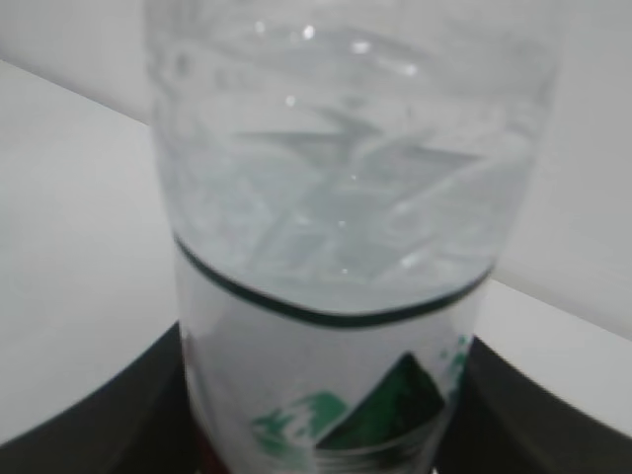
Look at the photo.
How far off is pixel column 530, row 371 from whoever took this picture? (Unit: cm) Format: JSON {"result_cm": 32.9}
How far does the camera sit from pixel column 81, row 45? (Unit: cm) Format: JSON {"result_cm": 62.6}
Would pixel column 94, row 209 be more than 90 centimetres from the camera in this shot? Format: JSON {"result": false}
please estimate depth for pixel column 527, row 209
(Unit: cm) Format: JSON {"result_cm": 39.3}
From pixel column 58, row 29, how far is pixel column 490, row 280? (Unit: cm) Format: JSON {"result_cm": 61.2}
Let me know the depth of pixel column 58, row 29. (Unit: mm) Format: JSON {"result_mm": 637}
